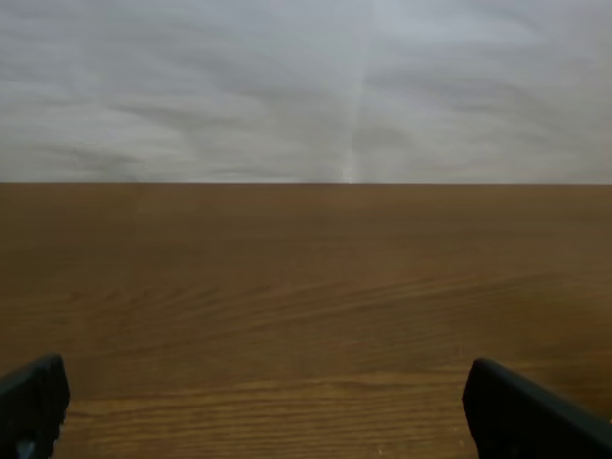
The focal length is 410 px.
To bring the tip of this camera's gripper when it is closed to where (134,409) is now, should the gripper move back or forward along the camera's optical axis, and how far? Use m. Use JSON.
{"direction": "forward", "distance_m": 0.182}

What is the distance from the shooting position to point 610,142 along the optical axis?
79.8 cm

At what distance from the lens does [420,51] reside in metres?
0.621

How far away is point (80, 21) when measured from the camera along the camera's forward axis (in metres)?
0.487

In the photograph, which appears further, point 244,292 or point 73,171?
point 73,171

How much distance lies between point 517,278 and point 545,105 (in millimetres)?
374

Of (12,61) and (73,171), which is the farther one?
(73,171)

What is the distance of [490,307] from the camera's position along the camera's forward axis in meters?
0.445

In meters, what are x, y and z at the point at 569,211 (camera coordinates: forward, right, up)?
(0.710, 0.420, 0.030)

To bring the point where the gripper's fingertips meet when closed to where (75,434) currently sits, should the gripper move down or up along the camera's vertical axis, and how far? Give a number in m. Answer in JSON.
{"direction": "down", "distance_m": 0.099}

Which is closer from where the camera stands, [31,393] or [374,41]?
[31,393]

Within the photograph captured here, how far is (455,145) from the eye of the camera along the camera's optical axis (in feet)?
2.363

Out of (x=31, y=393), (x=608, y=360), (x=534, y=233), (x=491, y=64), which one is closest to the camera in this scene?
(x=31, y=393)

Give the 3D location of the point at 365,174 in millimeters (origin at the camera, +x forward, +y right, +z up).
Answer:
(704, 96, 92)

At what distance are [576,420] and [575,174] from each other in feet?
2.891

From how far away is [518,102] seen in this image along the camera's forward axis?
2.319 feet

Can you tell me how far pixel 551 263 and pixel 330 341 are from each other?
0.336 meters

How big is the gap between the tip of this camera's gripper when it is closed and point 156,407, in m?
0.229

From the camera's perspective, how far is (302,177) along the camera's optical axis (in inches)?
26.66

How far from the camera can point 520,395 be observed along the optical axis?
8.0cm

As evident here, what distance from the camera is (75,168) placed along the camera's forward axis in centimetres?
57.3

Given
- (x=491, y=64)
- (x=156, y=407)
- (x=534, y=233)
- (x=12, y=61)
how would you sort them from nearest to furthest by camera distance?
(x=156, y=407)
(x=12, y=61)
(x=534, y=233)
(x=491, y=64)

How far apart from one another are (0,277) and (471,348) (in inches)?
17.75

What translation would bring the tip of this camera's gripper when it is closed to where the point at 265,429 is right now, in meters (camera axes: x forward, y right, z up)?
(0.187, -0.018, -0.102)

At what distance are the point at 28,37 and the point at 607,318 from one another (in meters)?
0.732

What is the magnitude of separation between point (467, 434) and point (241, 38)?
51.0cm

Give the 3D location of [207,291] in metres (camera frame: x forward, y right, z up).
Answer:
(0.403, -0.099, -0.062)
